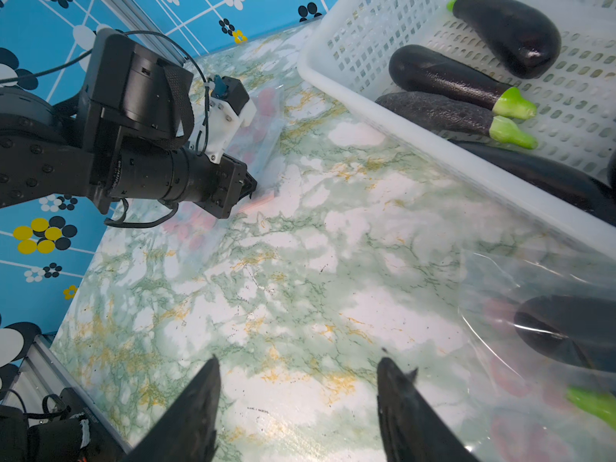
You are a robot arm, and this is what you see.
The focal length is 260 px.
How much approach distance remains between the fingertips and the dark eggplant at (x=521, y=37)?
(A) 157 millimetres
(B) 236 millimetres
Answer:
(B) 236 millimetres
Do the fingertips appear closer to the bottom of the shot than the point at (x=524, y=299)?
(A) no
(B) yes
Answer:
(B) yes
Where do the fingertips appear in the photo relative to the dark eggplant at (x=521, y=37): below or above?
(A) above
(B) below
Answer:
(B) below
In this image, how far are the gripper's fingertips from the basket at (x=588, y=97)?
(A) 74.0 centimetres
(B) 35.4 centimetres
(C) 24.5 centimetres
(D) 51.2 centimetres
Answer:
(B) 35.4 centimetres
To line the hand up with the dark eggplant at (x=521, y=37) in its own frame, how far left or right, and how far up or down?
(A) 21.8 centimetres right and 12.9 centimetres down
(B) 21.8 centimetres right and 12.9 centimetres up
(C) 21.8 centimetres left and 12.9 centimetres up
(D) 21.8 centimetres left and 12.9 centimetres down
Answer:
(B) 21.8 centimetres right and 12.9 centimetres up
